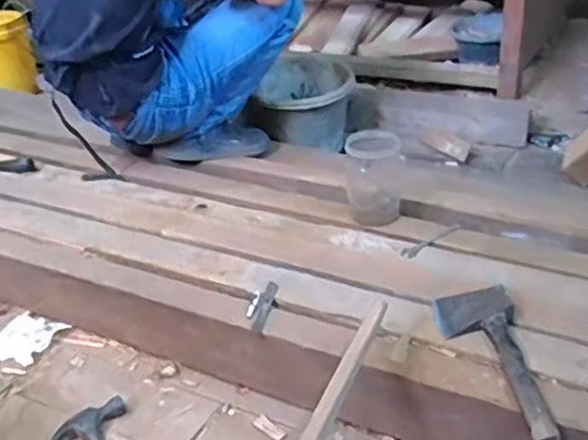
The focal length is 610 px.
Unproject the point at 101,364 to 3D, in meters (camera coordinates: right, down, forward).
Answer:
(-0.329, 0.251, 1.092)

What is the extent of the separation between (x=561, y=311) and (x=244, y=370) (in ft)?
1.648

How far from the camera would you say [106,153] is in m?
1.625

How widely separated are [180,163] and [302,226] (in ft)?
1.590

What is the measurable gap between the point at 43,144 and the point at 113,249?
2.143 ft

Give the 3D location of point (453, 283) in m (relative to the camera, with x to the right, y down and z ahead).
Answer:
(0.257, 0.102, 0.963)

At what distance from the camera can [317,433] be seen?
646 mm

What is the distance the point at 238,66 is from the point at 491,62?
1014 mm

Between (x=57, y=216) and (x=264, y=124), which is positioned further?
(x=264, y=124)

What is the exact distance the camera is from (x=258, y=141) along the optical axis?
1.576 m

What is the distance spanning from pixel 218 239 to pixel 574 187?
0.850m

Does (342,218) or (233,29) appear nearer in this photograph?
(342,218)

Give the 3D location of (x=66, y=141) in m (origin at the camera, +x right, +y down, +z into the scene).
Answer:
(-0.595, -0.207, 1.691)

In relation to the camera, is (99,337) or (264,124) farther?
(264,124)

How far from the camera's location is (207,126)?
58.39 inches

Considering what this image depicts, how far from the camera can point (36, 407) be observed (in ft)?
3.366

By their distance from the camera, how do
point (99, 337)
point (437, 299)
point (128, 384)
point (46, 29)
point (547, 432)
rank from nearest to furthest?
point (547, 432) < point (437, 299) < point (128, 384) < point (99, 337) < point (46, 29)

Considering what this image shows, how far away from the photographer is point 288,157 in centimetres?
148.0

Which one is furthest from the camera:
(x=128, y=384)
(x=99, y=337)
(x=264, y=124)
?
(x=264, y=124)

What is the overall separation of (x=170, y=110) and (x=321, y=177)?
35.1 centimetres

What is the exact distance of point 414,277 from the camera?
992mm

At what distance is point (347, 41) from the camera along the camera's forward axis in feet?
7.721

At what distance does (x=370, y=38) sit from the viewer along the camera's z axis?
2561mm
